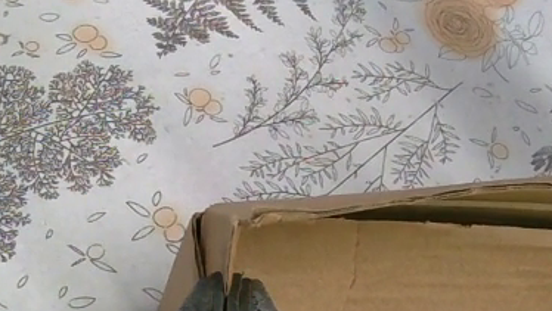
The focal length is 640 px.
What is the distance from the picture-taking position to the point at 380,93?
318mm

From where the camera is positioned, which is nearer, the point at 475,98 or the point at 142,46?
the point at 142,46

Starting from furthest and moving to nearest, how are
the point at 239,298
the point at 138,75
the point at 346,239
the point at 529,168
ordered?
the point at 529,168
the point at 138,75
the point at 346,239
the point at 239,298

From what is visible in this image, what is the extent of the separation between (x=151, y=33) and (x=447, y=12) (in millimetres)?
161

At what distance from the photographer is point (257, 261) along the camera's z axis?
16.0cm

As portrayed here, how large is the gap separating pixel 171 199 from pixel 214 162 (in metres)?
0.026

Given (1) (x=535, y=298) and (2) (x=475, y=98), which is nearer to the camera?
(1) (x=535, y=298)

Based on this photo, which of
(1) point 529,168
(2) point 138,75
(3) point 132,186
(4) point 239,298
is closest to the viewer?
(4) point 239,298

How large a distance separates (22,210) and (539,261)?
187 millimetres

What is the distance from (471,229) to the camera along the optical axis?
18.0cm

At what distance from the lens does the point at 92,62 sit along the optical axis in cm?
28.5

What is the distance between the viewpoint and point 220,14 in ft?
1.034

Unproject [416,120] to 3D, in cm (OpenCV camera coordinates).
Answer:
(6.8, -1.7, 31.6)

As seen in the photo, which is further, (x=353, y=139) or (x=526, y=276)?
(x=353, y=139)

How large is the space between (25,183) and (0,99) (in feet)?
0.134

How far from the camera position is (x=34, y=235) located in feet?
0.796

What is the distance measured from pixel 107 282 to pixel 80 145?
0.061m

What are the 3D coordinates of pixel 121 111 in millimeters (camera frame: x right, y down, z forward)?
(-68, -19, 277)

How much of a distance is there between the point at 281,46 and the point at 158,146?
83 millimetres

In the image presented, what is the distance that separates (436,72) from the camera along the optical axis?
334mm

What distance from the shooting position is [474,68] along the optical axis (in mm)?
342

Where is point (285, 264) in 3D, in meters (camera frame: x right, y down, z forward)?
(0.002, 0.028, 0.162)

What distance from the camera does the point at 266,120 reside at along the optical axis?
0.294 meters
